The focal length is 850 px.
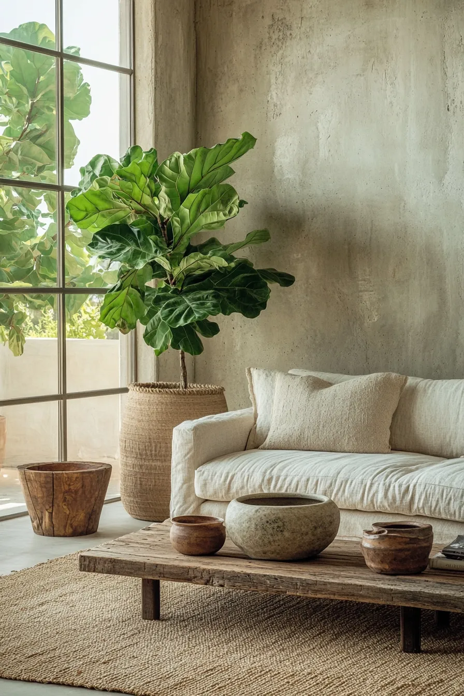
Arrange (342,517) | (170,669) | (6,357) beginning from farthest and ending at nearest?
1. (6,357)
2. (342,517)
3. (170,669)

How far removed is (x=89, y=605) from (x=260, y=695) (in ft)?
3.11

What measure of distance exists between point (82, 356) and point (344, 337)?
1429 millimetres

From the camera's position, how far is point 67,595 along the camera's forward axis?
9.84 feet

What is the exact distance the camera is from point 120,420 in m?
4.89

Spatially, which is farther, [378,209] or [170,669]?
[378,209]

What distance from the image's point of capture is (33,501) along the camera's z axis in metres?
3.91

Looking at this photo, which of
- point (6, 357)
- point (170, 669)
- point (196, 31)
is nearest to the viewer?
point (170, 669)

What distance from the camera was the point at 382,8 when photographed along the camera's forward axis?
4.46 meters

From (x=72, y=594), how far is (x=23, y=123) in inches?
97.0

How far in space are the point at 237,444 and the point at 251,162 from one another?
188cm

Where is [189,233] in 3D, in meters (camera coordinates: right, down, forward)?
(-0.21, -0.58, 4.30)

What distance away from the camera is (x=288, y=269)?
15.7 ft

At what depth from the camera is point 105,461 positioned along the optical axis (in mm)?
4762

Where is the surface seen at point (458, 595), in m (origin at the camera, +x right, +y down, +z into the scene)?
(0.58, 0.63, 2.17)

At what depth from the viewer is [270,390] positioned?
4.01 meters

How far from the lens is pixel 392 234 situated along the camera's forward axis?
444 cm

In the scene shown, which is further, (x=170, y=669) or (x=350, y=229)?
(x=350, y=229)

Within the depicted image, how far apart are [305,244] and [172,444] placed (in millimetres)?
1482

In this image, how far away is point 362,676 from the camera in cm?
221

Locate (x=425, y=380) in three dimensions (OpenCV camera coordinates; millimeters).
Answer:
(890, 149, 3893)

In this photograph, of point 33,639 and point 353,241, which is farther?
point 353,241

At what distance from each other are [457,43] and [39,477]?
291cm
